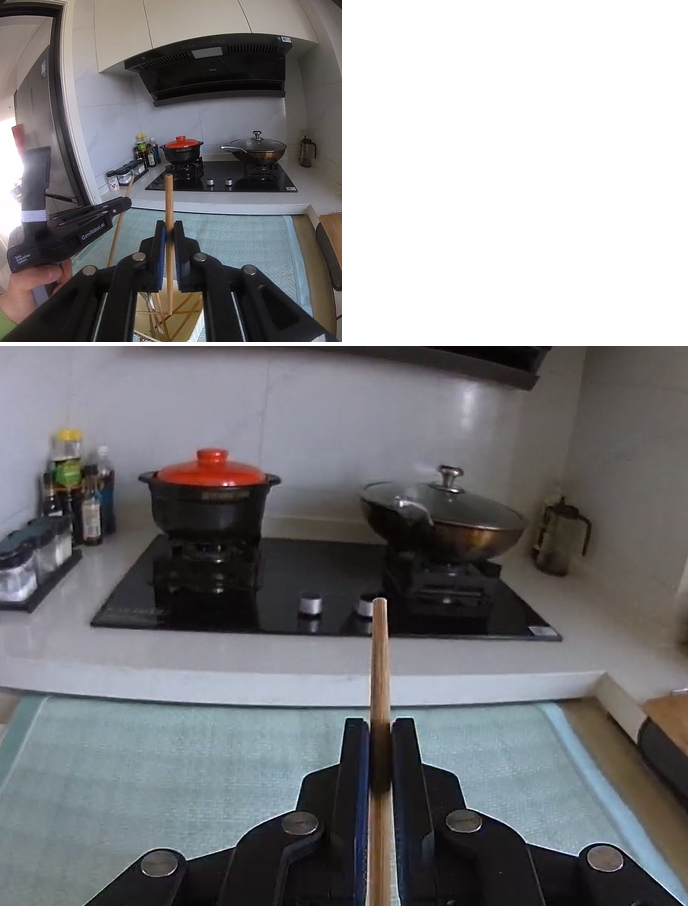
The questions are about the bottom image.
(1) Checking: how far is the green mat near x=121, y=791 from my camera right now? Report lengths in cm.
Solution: 42.7 cm
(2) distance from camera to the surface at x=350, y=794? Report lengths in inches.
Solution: 3.5 in
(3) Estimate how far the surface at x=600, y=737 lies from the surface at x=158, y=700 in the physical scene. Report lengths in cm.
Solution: 62.4 cm
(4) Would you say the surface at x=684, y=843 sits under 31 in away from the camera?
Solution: yes
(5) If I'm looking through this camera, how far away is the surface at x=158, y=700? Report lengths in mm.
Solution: 551 mm
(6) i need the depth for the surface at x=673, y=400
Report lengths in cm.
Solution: 66.7 cm
